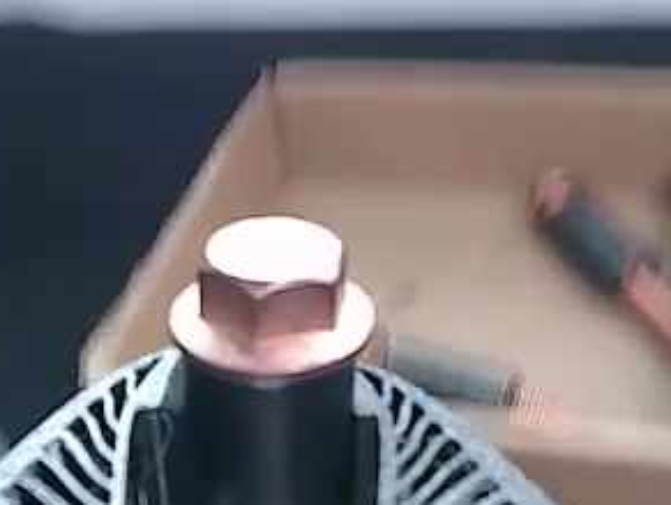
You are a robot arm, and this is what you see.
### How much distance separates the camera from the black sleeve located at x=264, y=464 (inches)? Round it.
~5 inches

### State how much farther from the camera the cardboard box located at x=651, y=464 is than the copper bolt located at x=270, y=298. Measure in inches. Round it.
~5 inches

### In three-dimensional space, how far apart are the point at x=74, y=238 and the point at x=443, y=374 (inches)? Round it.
~7 inches

